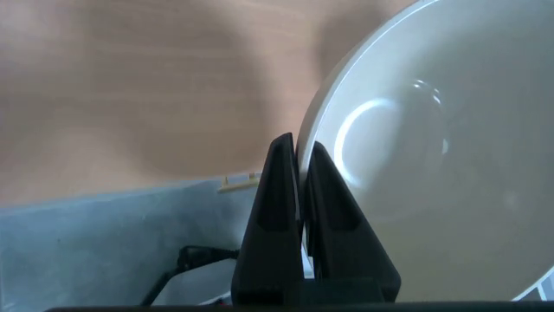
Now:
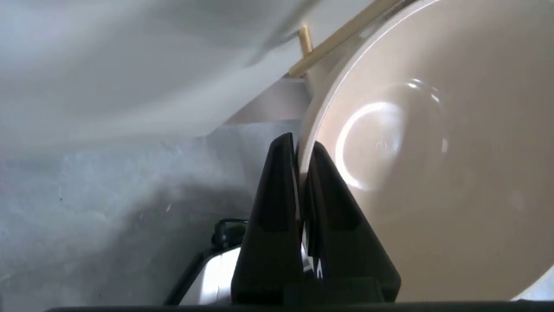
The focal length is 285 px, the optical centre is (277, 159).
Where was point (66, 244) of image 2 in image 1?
[57, 269]
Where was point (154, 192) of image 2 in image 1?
[133, 225]
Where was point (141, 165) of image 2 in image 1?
[123, 202]
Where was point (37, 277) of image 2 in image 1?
[32, 297]
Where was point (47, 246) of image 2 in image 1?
[41, 271]
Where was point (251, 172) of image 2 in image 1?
[217, 206]
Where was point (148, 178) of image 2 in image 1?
[129, 214]
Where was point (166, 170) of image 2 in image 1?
[144, 206]
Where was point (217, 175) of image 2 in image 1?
[188, 210]
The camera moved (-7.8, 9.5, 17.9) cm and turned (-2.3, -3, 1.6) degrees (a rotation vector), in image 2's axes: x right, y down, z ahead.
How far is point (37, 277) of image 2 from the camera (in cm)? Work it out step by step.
In image 1: (32, 297)
Lens distortion: small
Corrected for the turn = (32, 297) rotated by (2.3, 3, -1.6) degrees = (64, 284)
Parallax in x = 64 − 37 = 27 px
Pixels from centre = 64 − 277 = -213 px
Depth = (focal length × move right − pixels from centre × move ahead) / parallax = (285 × (-7.8) − (-213) × 17.9) / 27 = (-2223 − (-3812.7)) / 27 = 1589.7 / 27 = 58.9 cm
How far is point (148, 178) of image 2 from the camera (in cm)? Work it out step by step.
In image 1: (129, 214)
Lens distortion: small
Corrected for the turn = (129, 214) rotated by (2.3, 3, -1.6) degrees = (150, 205)
Parallax in y = 205 − 178 = 27 px
Pixels from centre = 205 − 159 = 46 px
Depth = (focal length × move down − pixels from centre × move ahead) / parallax = (285 × 9.5 − 46 × 17.9) / 27 = (2707.5 − 823.4) / 27 = 1884.1 / 27 = 69.8 cm
